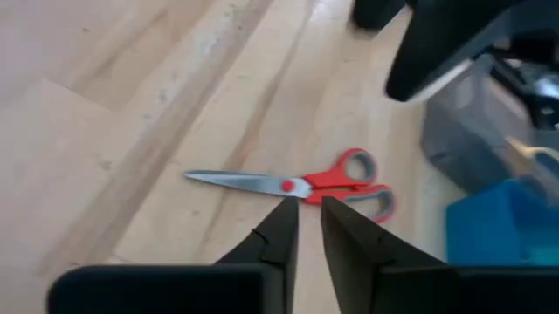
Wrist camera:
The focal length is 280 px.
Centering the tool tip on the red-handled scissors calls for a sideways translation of 3 cm to the right.
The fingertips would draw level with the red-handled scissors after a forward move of 13 cm.
